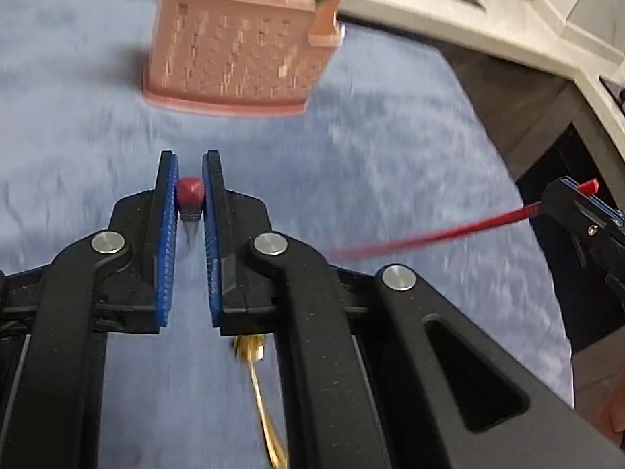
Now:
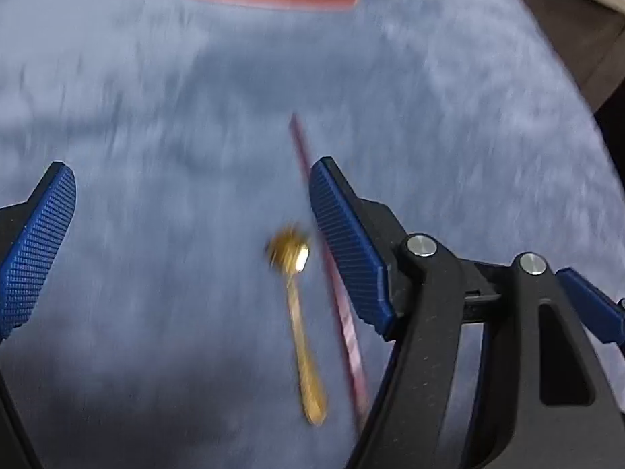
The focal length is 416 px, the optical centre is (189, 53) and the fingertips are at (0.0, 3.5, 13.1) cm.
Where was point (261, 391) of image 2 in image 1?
[235, 449]
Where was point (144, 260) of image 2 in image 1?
[134, 357]
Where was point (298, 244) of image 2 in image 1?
[257, 340]
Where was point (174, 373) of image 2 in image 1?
[167, 441]
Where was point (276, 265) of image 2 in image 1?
[241, 356]
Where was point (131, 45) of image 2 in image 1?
[104, 160]
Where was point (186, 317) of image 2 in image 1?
[173, 398]
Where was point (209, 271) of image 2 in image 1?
[188, 363]
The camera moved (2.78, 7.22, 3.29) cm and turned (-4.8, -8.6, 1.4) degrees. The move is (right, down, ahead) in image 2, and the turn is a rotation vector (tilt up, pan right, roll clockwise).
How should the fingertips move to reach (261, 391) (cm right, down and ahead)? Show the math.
Same point in image 1: (235, 449)
Lens distortion: too large to triangulate
Depth by eye: about 16.2 cm
Right of the camera: about 3.8 cm
Down from the camera: about 17.7 cm
From the fingertips = (right, down, depth) - fingertips = (3.8, 17.7, 16.2) - (0.0, 3.5, 13.1) = (3.8, 14.2, 3.1) cm
Between the fingers? no
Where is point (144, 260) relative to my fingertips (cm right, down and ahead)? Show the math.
Same point in image 1: (134, 357)
Lens distortion: too large to triangulate
Depth by eye: about 21.2 cm
Right of the camera: about -2.5 cm
Down from the camera: about 11.6 cm
From the fingertips = (right, down, depth) - fingertips = (-2.5, 11.6, 21.2) - (0.0, 3.5, 13.1) = (-2.5, 8.1, 8.1) cm
Between the fingers? no
